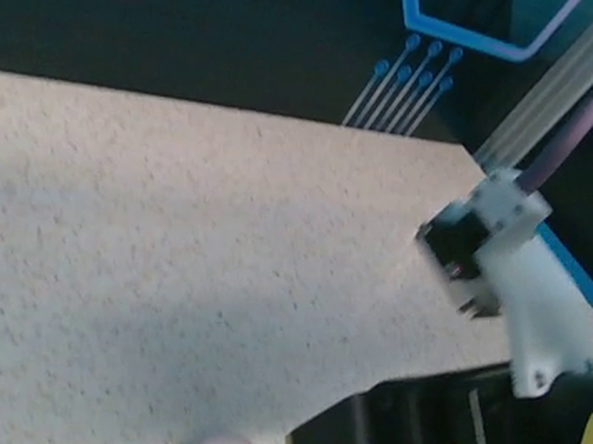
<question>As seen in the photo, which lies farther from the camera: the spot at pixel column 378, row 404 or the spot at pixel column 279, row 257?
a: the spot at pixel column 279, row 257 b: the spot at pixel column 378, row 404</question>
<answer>a</answer>
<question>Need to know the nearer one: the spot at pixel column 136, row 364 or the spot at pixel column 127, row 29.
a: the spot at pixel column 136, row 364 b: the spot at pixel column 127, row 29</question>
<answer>a</answer>
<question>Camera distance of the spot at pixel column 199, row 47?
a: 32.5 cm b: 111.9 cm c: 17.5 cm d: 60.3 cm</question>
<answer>d</answer>
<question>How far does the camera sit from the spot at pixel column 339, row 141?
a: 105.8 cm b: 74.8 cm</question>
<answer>b</answer>
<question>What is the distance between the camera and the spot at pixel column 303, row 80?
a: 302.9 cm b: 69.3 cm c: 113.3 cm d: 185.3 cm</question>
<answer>b</answer>
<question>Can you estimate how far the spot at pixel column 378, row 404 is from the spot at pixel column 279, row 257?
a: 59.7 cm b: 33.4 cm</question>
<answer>b</answer>
